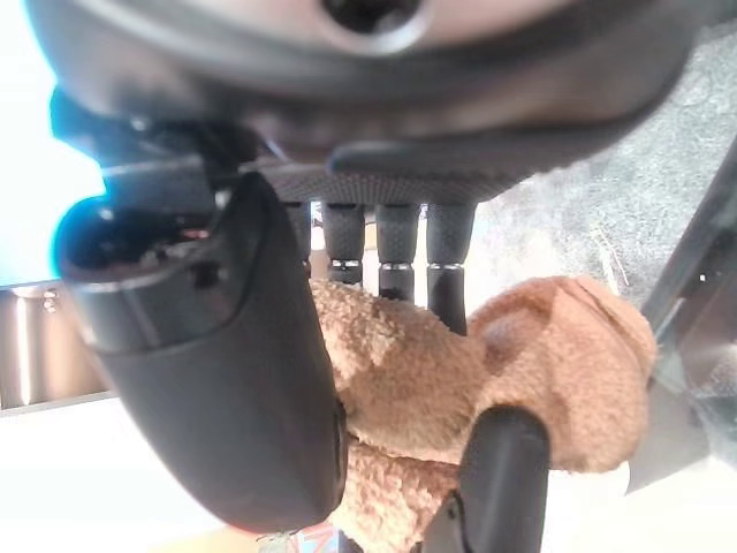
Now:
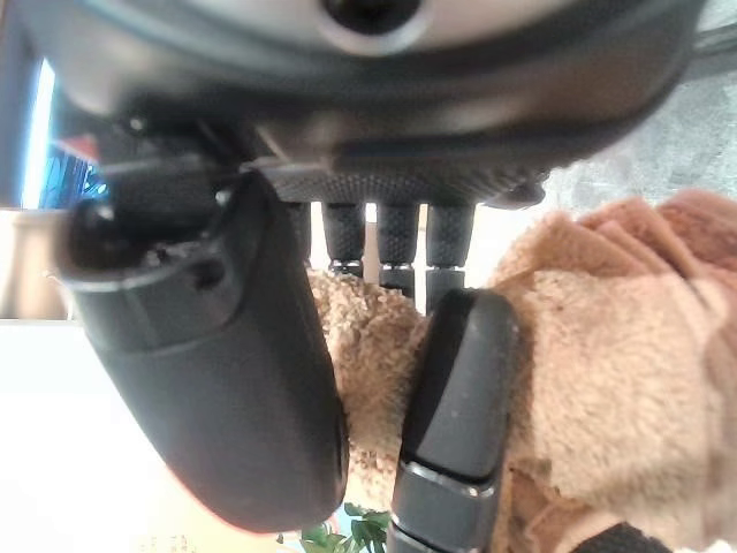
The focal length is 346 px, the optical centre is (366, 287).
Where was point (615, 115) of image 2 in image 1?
on the gripper
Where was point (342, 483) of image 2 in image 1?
on the gripper
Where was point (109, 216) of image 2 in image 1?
on the gripper
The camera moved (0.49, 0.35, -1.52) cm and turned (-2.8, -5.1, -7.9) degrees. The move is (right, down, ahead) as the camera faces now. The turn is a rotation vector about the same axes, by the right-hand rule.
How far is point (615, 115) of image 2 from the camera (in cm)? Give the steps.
In image 1: it moves with the camera, so can't triangulate
Depth ≈ 5.3 cm
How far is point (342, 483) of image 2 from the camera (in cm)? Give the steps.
In image 1: it moves with the camera, so can't triangulate
Depth ≈ 8.7 cm
